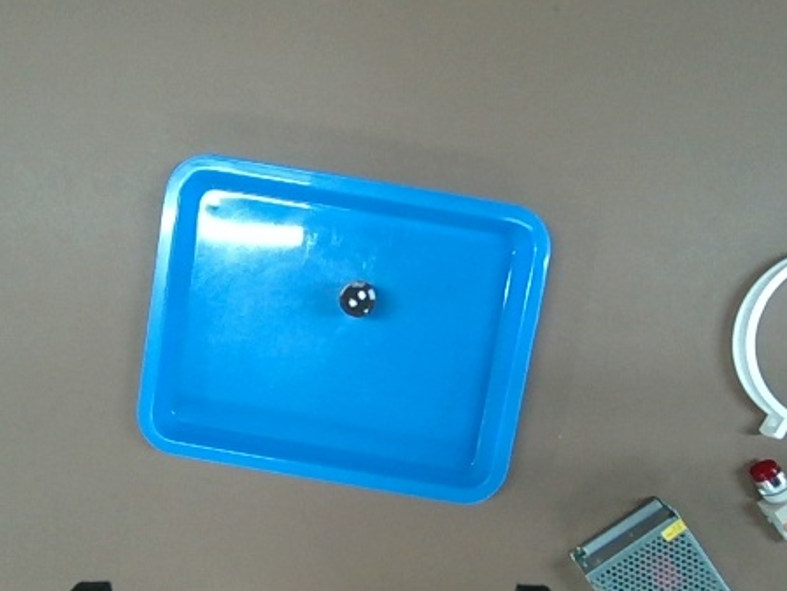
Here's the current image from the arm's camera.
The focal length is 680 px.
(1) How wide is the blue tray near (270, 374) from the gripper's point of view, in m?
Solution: Probably around 0.335 m.
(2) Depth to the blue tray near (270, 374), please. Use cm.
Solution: About 62.6 cm from the camera.
